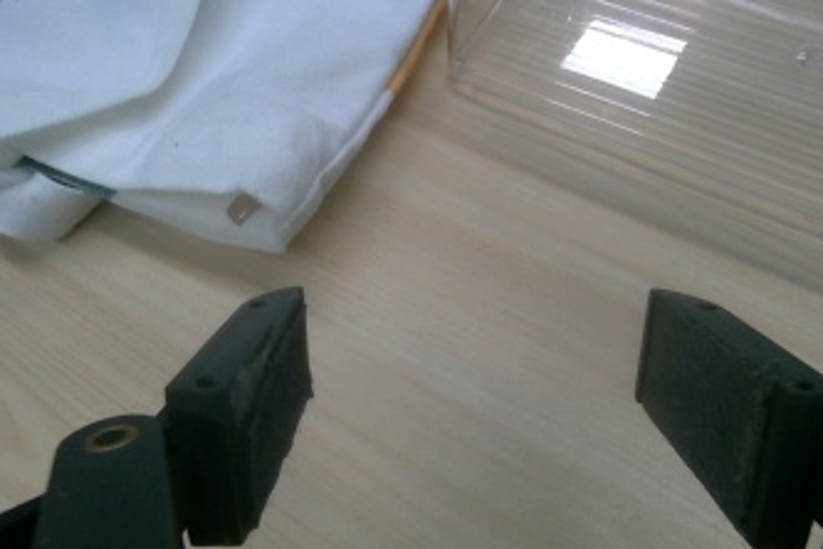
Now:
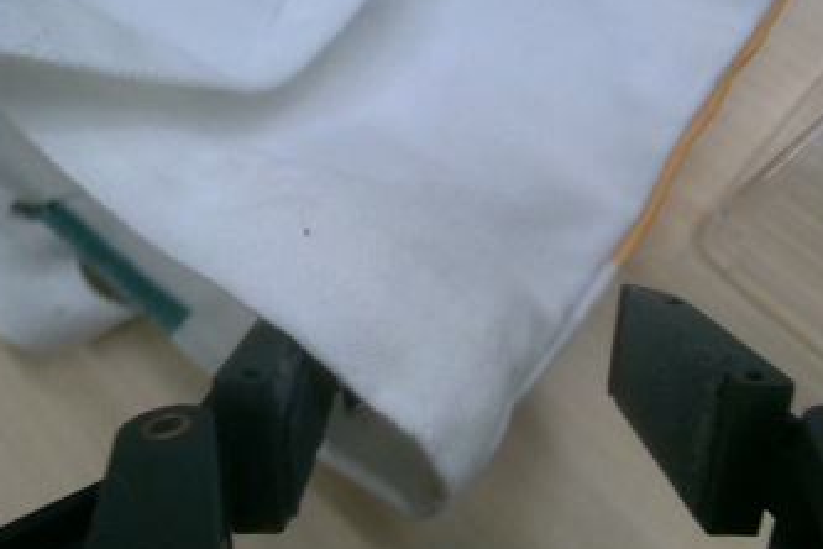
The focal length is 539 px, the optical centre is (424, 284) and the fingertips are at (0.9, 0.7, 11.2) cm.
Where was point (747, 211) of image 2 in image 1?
[476, 55]
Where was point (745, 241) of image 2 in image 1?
[479, 72]
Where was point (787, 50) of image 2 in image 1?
out of view
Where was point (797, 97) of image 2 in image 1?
out of view
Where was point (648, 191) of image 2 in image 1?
[411, 37]
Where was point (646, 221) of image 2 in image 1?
[411, 63]
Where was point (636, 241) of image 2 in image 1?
[405, 77]
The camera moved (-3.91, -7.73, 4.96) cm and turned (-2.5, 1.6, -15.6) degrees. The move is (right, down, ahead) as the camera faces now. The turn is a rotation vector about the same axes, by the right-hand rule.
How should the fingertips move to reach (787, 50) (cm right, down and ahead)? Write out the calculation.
Match in image 1: out of view, so can't triangulate
Depth ≈ 19.2 cm
Right of the camera ≈ 13.1 cm
Down from the camera ≈ -8.4 cm
Offset = (right, down, depth) − fingertips = (13.1, -8.4, 19.2) − (0.9, 0.7, 11.2) = (12.2, -9.1, 8.0) cm
If I closed now, would that point be between the fingertips? no
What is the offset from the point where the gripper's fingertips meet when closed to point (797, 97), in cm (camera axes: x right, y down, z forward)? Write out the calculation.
Match in image 1: out of view, so can't triangulate
Depth ≈ 18.4 cm
Right of the camera ≈ 12.9 cm
Down from the camera ≈ -6.4 cm
Offset = (right, down, depth) − fingertips = (12.9, -6.4, 18.4) − (0.9, 0.7, 11.2) = (12.0, -7.1, 7.2) cm
If I closed now, would that point be between the fingertips? no
